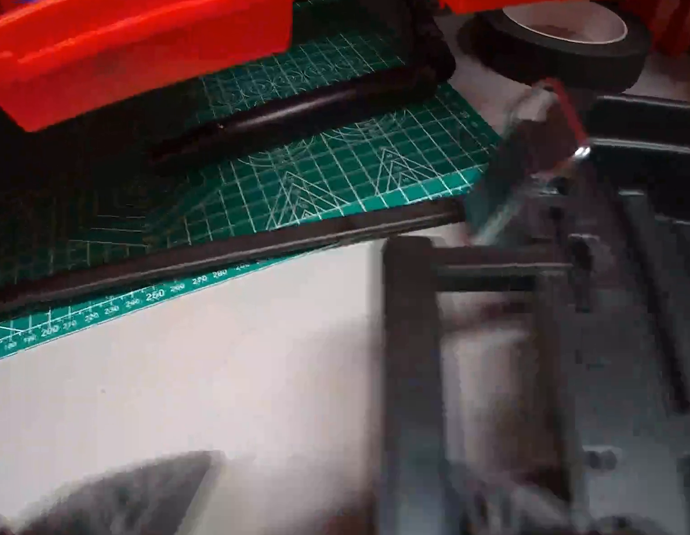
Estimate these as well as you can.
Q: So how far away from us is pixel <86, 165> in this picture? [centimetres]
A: 24.2 cm
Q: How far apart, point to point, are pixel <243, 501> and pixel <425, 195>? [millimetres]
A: 150 mm
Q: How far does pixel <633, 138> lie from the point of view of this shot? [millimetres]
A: 162 mm
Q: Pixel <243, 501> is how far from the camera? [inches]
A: 5.1 in
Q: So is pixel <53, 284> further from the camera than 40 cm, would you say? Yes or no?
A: no
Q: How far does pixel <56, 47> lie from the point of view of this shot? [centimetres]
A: 9.2 cm
